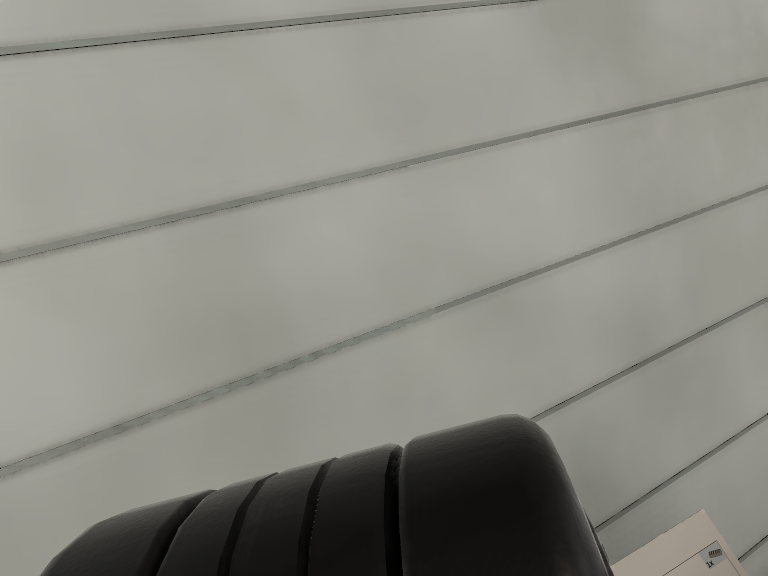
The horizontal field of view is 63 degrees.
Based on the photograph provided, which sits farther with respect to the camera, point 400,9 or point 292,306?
point 400,9

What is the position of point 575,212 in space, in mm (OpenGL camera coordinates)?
(238, 94, -779)

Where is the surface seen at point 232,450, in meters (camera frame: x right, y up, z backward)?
(-0.137, -0.147, -0.569)

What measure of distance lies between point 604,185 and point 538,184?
11.0cm

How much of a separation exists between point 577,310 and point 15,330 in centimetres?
59.5

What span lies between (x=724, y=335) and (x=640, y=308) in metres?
0.17

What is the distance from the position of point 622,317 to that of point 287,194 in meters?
0.46

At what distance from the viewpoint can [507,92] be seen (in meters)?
0.74

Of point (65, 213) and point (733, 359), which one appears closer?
point (65, 213)

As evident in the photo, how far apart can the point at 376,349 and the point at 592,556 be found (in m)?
0.58

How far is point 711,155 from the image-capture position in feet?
2.98

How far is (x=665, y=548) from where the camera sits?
63.2 centimetres

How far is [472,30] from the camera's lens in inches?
28.52

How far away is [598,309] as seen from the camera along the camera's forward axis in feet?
2.58

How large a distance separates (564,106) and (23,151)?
1.956ft

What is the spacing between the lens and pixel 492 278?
0.71 meters

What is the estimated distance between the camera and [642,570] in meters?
0.61

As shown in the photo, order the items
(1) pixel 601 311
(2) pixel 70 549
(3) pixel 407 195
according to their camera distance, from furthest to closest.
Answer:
1. (1) pixel 601 311
2. (3) pixel 407 195
3. (2) pixel 70 549

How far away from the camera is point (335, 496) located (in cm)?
7.5

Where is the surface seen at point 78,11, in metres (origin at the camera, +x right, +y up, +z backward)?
(-0.260, 0.235, -0.534)

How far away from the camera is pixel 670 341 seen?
84.3 cm

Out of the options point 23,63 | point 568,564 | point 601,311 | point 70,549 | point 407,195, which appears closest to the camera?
point 568,564

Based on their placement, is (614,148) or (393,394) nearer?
(393,394)
